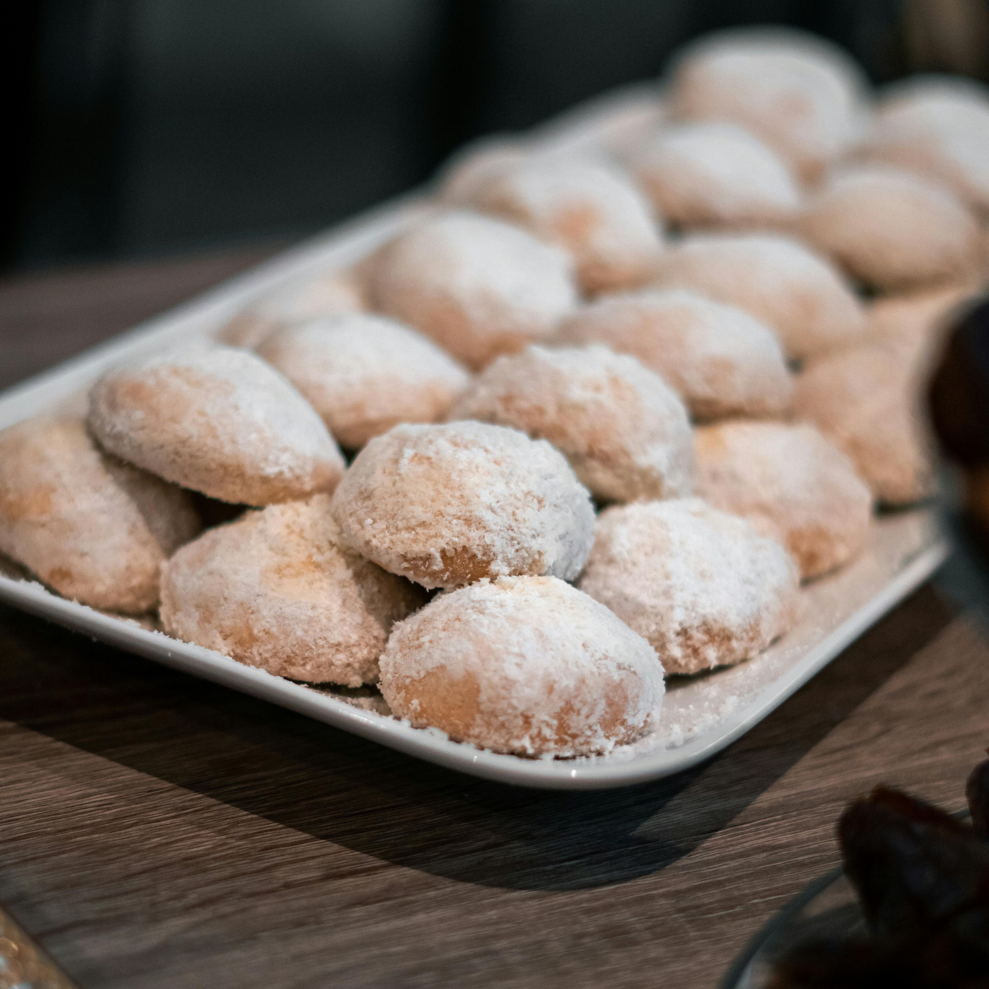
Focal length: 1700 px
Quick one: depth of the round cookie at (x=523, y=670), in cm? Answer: I'd say 26.2 centimeters.
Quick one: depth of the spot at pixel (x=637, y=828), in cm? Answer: I'd say 27.3 centimeters.
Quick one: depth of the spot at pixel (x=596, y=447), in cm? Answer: I'd say 30.6 centimeters.
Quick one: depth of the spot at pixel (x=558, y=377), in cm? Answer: I'd say 31.1 centimeters.
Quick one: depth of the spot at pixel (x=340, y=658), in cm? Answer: I'd say 28.3 centimeters.
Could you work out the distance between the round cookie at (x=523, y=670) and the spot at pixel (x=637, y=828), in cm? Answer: I'd say 3.4 centimeters.
